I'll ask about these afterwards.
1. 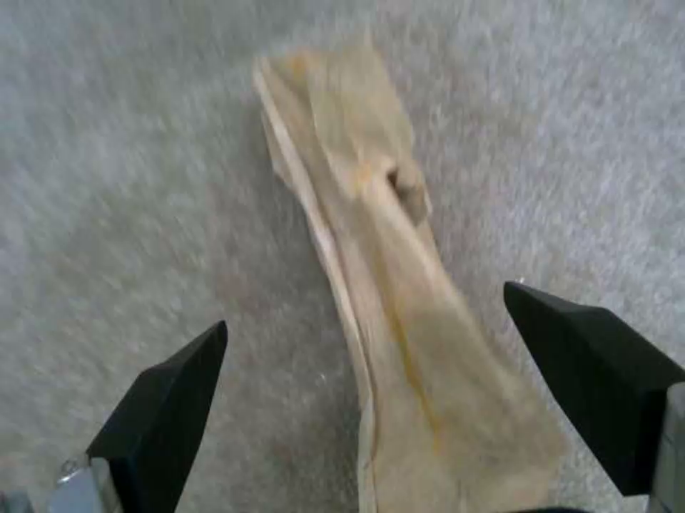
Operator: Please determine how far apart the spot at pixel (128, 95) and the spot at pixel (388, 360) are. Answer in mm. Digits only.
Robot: 164
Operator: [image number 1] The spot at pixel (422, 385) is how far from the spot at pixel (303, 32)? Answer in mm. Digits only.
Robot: 160
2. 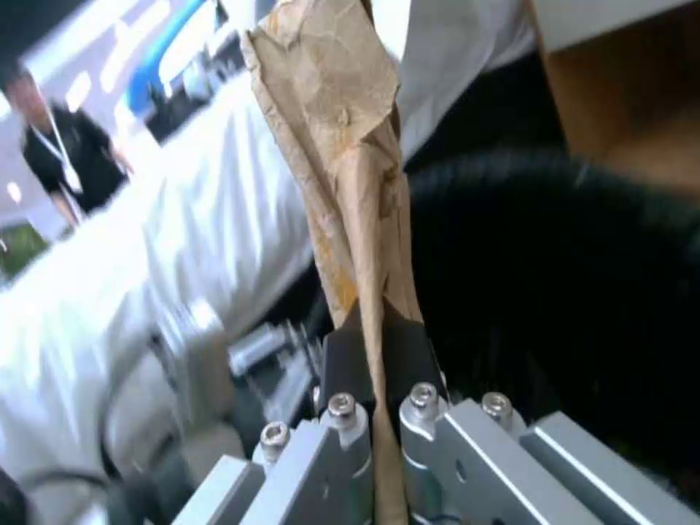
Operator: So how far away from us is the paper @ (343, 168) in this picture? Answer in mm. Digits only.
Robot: 119
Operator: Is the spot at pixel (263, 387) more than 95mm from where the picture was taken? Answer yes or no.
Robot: yes
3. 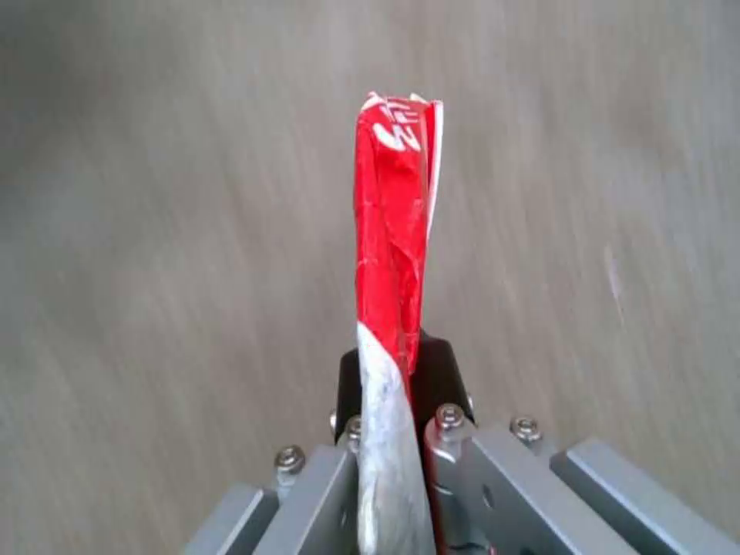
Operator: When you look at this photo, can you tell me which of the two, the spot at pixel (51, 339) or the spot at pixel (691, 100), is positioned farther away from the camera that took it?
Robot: spot at pixel (691, 100)
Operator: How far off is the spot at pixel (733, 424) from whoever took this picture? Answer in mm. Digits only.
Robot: 256
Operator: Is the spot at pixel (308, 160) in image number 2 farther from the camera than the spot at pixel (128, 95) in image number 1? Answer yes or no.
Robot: no
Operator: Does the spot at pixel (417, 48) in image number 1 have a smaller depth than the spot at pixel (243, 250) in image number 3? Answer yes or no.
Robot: yes
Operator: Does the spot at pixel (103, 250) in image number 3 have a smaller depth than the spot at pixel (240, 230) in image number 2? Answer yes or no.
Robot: yes
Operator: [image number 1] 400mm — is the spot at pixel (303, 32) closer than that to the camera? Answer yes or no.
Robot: yes
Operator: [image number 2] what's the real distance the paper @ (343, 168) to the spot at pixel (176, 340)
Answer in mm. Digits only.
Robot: 124
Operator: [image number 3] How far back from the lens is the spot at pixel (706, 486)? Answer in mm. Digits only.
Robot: 240
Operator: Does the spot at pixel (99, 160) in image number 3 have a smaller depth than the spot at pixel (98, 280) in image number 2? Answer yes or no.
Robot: yes
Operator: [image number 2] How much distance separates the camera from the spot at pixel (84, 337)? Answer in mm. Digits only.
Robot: 481
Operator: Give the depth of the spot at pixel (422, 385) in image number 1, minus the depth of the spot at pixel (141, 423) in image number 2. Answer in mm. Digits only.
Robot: -406
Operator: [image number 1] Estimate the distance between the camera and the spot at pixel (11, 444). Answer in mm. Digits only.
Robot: 134
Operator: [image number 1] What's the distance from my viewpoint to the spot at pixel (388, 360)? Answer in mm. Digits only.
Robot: 119
